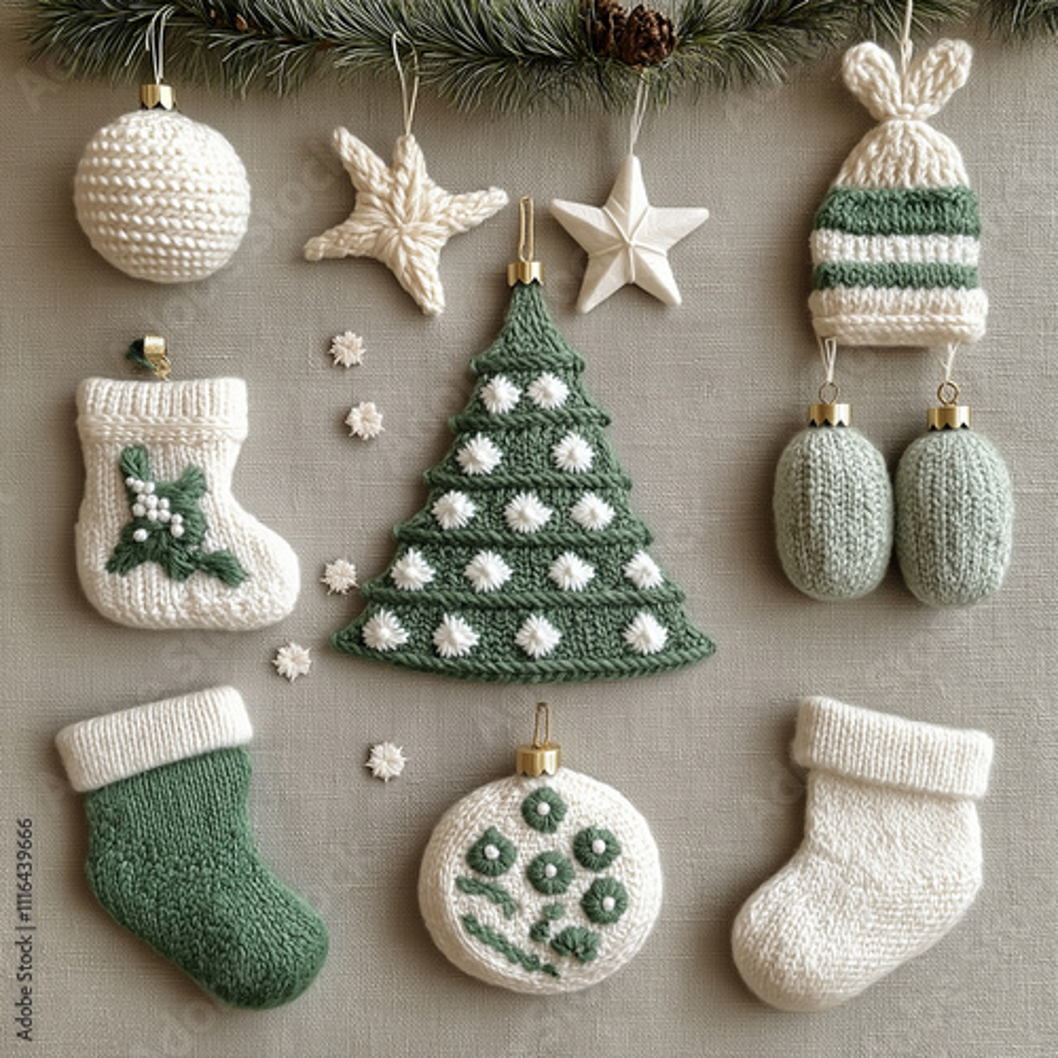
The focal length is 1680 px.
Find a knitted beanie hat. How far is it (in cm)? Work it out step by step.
Position in the image: (900, 214)
Edge pixels: (894, 343), (915, 62)
Size in pixels = √((915 − 894)² + (343 − 62)²) = 282 px
Physical size ≈ 10.5 cm
Distance from the camera = focal length × physical size / size in pixels = 1680 × 10.5 / 282 = 62.6 cm
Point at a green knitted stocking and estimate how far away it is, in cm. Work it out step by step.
Position in the image: (202, 881)
Edge pixels: (123, 779), (293, 997)
Size in pixels = √((293 − 123)² + (997 − 779)²) = 276 px
Physical size ≈ 10.5 cm
Distance from the camera = focal length × physical size / size in pixels = 1680 × 10.5 / 276 = 63.9 cm
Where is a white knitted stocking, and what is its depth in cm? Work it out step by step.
Position in the image: (866, 855)
Edge pixels: (790, 1008), (932, 726)
Size in pixels = √((932 − 790)² + (1008 − 726)²) = 316 px
Physical size ≈ 11.9 cm
Distance from the camera = focal length × physical size / size in pixels = 1680 × 11.9 / 316 = 63.3 cm
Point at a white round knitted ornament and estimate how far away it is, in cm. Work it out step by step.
Position in the image: (540, 879)
Edge pixels: (428, 927), (648, 832)
Size in pixels = √((648 − 428)² + (927 − 832)²) = 240 px
Physical size ≈ 9.0 cm
Distance from the camera = focal length × physical size / size in pixels = 1680 × 9.0 / 240 = 63.0 cm
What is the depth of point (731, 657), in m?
0.648
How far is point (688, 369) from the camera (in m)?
0.646
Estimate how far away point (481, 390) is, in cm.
63.9
